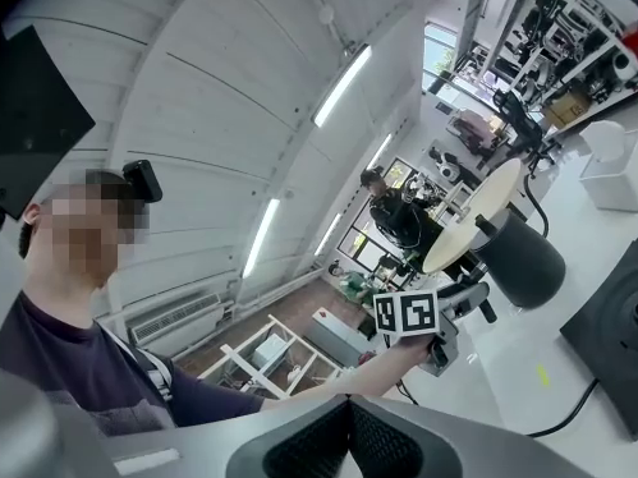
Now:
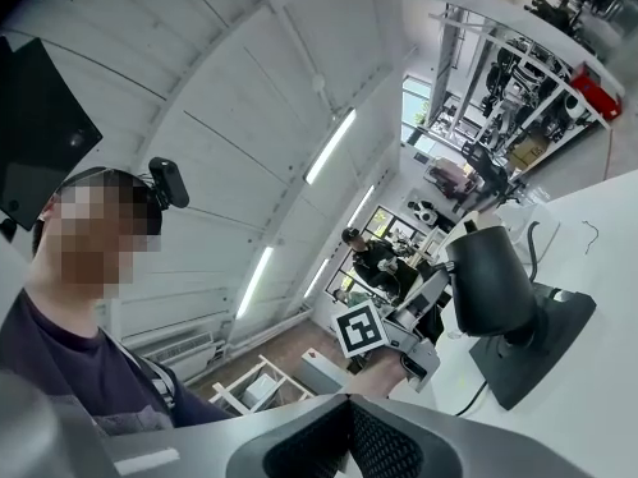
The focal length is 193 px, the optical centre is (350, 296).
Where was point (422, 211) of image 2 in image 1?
[444, 165]
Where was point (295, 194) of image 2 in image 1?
[303, 140]
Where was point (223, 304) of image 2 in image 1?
[228, 263]
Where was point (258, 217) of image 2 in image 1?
[262, 167]
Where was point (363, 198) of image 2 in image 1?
[379, 148]
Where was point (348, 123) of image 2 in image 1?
[362, 61]
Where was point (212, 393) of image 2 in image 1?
[220, 355]
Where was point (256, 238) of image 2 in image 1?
[260, 189]
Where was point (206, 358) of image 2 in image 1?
[214, 319]
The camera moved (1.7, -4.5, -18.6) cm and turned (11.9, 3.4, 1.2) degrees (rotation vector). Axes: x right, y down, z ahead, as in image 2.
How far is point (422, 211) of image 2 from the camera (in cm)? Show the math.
Same point in image 1: (444, 165)
Lens distortion: too large to triangulate
Depth ≈ 429.0 cm
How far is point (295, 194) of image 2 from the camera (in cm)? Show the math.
Same point in image 1: (303, 140)
Lens distortion: too large to triangulate
Depth ≈ 254.4 cm
